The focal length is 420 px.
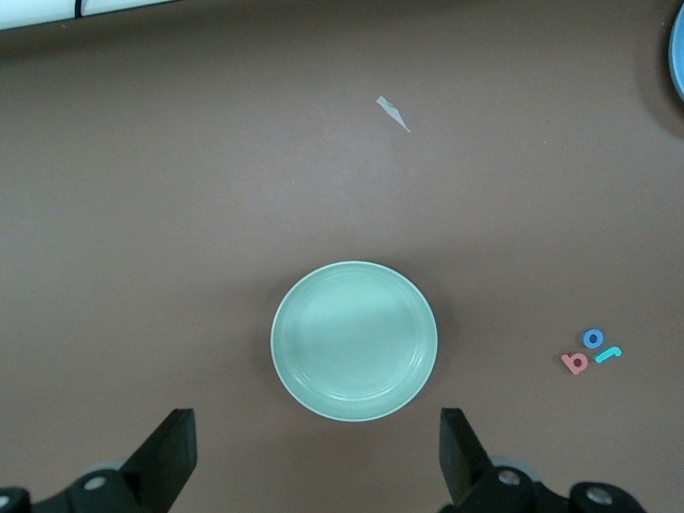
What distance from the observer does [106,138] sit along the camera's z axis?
48.7 cm

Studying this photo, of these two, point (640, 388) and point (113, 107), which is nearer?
point (113, 107)

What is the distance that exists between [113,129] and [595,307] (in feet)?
2.051

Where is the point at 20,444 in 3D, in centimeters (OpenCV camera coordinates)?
(-42.0, 23.7, 53.2)

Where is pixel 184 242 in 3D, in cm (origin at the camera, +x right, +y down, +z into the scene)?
(-19.6, -2.3, 50.2)

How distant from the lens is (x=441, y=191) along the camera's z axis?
19.57 inches

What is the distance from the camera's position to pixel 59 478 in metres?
0.538

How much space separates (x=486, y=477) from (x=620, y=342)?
518 mm

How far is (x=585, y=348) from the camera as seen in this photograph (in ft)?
1.705

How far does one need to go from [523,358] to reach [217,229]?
16.25 inches

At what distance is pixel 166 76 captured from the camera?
1.573ft

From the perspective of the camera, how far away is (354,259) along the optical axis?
50.7 cm

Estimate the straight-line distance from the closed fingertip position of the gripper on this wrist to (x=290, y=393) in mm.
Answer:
381

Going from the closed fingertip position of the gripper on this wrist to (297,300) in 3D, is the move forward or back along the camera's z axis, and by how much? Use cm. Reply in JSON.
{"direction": "forward", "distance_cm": 33.4}

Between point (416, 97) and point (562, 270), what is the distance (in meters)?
0.276

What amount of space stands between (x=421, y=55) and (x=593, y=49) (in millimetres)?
201

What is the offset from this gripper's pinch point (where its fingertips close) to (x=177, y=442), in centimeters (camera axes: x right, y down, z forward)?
(-4.4, -0.3, -3.0)

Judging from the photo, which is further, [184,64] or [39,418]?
[39,418]

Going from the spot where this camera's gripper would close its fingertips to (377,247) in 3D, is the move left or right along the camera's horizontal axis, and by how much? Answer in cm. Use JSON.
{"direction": "right", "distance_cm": 5.0}

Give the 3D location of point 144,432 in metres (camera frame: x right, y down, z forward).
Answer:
(-0.259, 0.221, 0.531)

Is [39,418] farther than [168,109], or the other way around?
[39,418]

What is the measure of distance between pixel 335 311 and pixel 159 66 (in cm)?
35.4

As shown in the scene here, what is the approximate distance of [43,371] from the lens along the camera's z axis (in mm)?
521

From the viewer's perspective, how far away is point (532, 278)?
0.509 metres

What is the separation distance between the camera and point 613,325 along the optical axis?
1.694 feet
